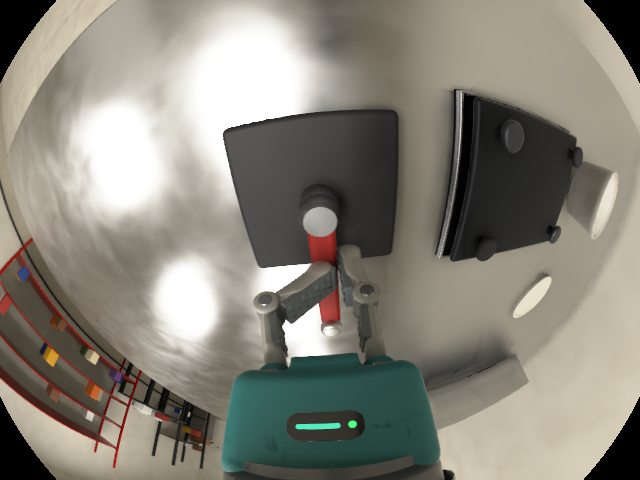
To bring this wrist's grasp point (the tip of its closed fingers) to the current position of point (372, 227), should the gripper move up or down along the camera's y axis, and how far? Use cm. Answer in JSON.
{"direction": "up", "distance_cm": 2.5}

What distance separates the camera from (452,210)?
144 millimetres

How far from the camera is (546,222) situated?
0.14 meters

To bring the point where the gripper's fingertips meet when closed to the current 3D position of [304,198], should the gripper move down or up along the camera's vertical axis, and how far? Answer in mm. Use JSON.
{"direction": "up", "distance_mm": 37}

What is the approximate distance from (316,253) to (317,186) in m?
0.04

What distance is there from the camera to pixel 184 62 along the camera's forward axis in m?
0.09

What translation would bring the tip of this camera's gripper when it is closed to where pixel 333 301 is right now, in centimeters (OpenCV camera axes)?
(0.7, 2.2, 1.4)

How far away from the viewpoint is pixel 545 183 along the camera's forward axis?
0.373 feet

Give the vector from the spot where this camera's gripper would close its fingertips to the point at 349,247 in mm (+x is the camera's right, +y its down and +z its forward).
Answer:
(15, -13, 0)

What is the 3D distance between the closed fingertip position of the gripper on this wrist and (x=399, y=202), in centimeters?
7.8

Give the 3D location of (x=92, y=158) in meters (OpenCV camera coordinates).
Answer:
(-0.209, -0.075, 0.106)

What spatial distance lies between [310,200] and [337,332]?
0.10 metres

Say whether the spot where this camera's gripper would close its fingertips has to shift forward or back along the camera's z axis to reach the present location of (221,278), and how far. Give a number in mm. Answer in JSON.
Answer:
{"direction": "forward", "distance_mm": 64}

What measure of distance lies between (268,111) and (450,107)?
122mm

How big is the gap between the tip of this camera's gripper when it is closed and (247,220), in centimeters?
5.7

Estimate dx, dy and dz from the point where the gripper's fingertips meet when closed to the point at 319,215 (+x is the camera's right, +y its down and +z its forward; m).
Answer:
(-0.002, -0.028, -0.021)

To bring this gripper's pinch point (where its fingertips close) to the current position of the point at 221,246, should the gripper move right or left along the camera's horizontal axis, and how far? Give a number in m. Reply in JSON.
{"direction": "left", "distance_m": 0.082}

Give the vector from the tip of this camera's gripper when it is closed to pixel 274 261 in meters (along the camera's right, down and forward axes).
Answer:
(-0.034, -0.002, 0.030)

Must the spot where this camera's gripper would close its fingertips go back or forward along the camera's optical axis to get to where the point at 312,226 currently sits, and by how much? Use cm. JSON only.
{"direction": "back", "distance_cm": 1.8}

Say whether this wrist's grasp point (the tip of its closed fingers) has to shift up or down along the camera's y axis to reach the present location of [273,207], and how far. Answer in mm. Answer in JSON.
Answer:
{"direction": "up", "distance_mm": 36}
